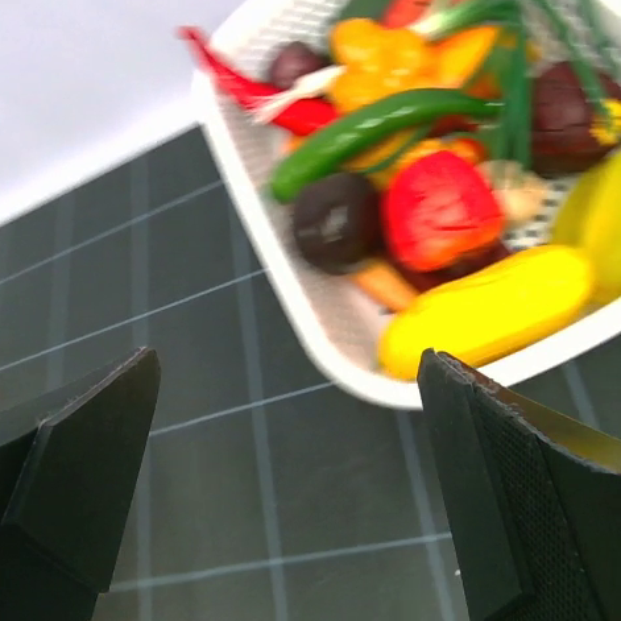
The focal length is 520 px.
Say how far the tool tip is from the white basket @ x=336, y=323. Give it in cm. It's 16.7 cm.
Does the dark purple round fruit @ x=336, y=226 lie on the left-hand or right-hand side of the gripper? Right, I think.
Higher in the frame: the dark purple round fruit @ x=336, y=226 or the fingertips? In the frame, the dark purple round fruit @ x=336, y=226 appears higher than the fingertips.
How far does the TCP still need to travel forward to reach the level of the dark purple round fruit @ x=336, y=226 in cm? Roughly 14.9 cm ahead of the tips.
